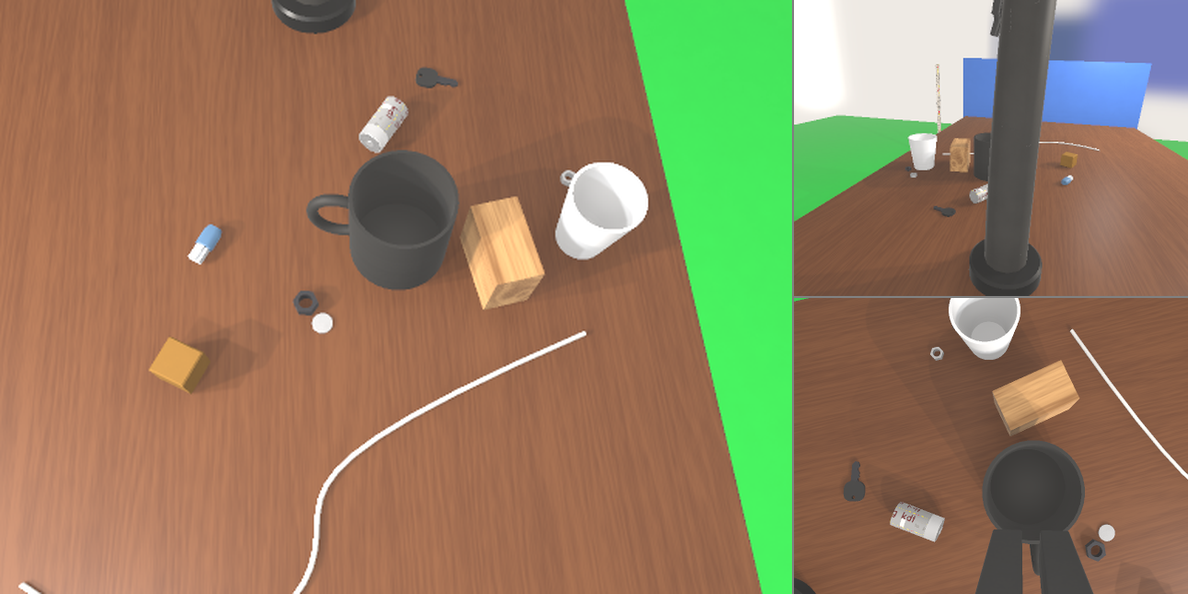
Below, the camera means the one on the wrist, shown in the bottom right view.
Question: In the actual world, the block @ (1035, 398) is how far from the coin @ (1106, 532)? Measure in cm.
Answer: Approximately 17.3 centimeters.

Question: Estimate the camera's range to the coin @ (1106, 532). Measure in cm.
Answer: Approximately 38.2 centimeters.

Question: So how far away from us is the nut @ (1101, 553) in this picture? Measure in cm.
Answer: Approximately 37.7 centimeters.

Question: I'd like to know how much farther the cup @ (985, 315) is than the block @ (1035, 398) from where the camera is. Measure in cm.
Answer: Approximately 5.4 centimeters.

Question: Estimate how far the battery @ (916, 521) lies from the mug @ (1034, 492) in the physical scene. Measure in cm.
Answer: Approximately 12.7 centimeters.

Question: What distance separates the key @ (855, 485) from the nut @ (1101, 553)? Measure in cm.
Answer: Approximately 27.9 centimeters.

Question: How far does the camera sit from the surface at (1028, 513)? Measure in cm.
Answer: Approximately 38.6 centimeters.

Question: What's the depth to the mug @ (1034, 492)? Measure in cm.
Answer: Approximately 38.7 centimeters.

